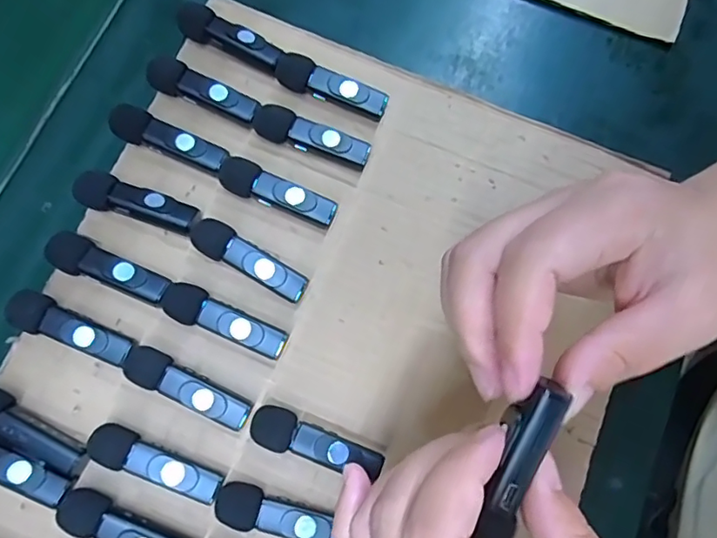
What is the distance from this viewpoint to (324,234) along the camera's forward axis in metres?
0.30

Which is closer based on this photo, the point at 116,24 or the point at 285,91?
the point at 285,91

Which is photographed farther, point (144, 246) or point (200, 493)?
point (144, 246)

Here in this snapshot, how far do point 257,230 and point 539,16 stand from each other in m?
0.24

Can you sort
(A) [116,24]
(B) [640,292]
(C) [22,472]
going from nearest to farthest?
1. (B) [640,292]
2. (C) [22,472]
3. (A) [116,24]

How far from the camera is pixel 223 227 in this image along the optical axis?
286 millimetres

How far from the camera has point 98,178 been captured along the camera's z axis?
29.0 centimetres

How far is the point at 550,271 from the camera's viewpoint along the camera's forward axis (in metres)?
0.17

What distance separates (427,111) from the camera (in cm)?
32.3

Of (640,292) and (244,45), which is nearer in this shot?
(640,292)

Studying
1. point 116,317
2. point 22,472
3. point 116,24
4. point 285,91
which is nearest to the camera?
point 22,472

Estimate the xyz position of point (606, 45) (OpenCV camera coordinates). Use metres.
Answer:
(0.164, -0.148, 0.364)

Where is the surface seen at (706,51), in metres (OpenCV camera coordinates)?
(0.233, -0.145, 0.366)

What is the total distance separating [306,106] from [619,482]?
0.898 ft

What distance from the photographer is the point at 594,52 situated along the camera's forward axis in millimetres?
364

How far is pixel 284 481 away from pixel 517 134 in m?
0.23

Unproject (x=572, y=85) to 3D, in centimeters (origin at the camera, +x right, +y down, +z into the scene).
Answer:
(14.0, -12.0, 35.9)

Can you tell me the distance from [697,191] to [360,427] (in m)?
0.18

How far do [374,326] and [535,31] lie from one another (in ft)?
0.76

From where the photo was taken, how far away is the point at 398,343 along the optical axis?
0.946 feet

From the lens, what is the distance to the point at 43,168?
32.7cm

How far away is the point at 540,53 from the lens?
0.36 meters

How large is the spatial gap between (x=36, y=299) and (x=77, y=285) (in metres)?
0.02
